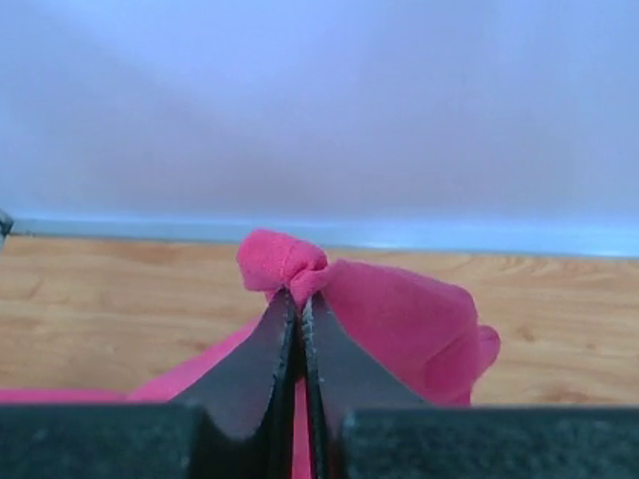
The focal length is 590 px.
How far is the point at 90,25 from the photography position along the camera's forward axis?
50.1cm

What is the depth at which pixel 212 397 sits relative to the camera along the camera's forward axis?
8.2 centimetres

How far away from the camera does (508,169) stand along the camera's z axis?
1.835ft

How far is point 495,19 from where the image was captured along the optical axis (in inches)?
16.72

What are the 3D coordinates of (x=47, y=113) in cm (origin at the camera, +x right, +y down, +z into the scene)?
(-29.2, -13.6, 62.0)

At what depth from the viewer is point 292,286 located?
141mm

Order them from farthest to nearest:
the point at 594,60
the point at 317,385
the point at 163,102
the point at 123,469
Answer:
1. the point at 163,102
2. the point at 594,60
3. the point at 317,385
4. the point at 123,469

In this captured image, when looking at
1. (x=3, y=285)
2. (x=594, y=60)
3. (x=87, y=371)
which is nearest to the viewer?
(x=594, y=60)

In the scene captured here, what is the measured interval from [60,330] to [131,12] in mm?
417

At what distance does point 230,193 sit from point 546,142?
347 millimetres

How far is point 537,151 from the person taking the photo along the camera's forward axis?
0.530 meters

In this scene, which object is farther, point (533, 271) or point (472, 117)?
point (533, 271)

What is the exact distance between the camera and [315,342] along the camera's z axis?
10.7 cm

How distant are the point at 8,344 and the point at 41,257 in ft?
0.418

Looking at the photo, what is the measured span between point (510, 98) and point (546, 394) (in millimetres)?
266

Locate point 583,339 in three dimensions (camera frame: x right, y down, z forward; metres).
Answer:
(0.246, 0.094, 0.554)

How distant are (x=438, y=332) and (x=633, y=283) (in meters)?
0.494

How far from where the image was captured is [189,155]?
637 millimetres

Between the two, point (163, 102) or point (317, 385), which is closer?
point (317, 385)

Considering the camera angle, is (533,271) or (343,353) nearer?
(343,353)

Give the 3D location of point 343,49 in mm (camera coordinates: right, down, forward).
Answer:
(19, -153, 474)

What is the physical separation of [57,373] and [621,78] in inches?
25.68

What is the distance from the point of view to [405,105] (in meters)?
0.514
